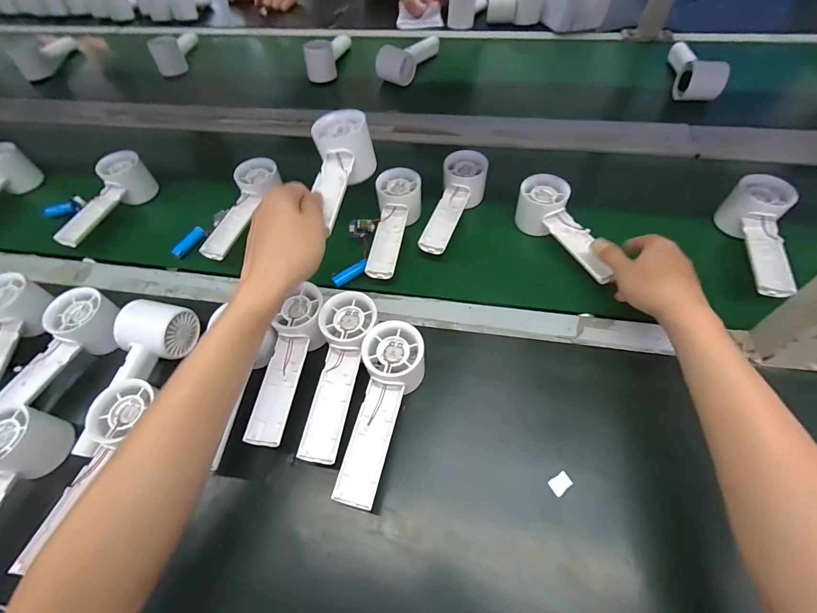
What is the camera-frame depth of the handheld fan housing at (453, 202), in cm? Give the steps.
Edges: (473, 150), (439, 255)
True size across the view ≈ 14.4 cm
Size in pixels = √((473 - 439)² + (255 - 150)²) = 110 px
Focal length ≈ 380 px
Depth = focal length · true size / size in pixels = 380 · 14.4 / 110 = 49.7 cm
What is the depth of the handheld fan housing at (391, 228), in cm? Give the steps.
Edges: (401, 167), (387, 280)
True size across the view ≈ 14.4 cm
Size in pixels = √((401 - 387)² + (280 - 167)²) = 114 px
Depth = focal length · true size / size in pixels = 380 · 14.4 / 114 = 48.0 cm
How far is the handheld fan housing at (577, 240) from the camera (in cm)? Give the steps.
Edges: (544, 173), (598, 283)
True size across the view ≈ 15.0 cm
Size in pixels = √((598 - 544)² + (283 - 173)²) = 123 px
Depth = focal length · true size / size in pixels = 380 · 15.0 / 123 = 46.3 cm
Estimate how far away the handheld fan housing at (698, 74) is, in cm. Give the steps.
Edges: (669, 64), (729, 64)
True size across the view ≈ 10.5 cm
Size in pixels = 729 - 669 = 60 px
Depth = focal length · true size / size in pixels = 380 · 10.5 / 60 = 66.5 cm
